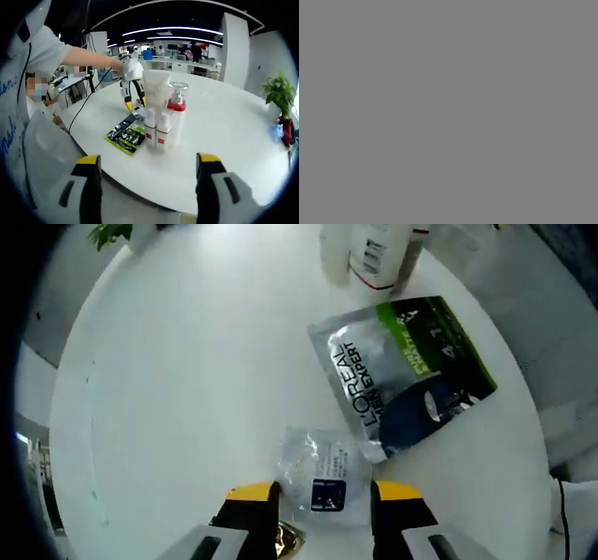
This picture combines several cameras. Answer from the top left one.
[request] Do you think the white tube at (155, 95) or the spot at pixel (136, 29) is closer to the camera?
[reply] I'd say the white tube at (155, 95).
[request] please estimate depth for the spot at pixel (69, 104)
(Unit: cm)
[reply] That's 134.8 cm.
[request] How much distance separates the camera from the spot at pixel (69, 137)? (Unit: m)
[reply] Somewhere near 0.277 m.
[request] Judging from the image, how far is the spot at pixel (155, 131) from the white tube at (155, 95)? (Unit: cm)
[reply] Just about 7.4 cm.
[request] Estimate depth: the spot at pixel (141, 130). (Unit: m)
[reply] Depth: 0.298 m.
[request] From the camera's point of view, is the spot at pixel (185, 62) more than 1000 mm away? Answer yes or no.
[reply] Yes.
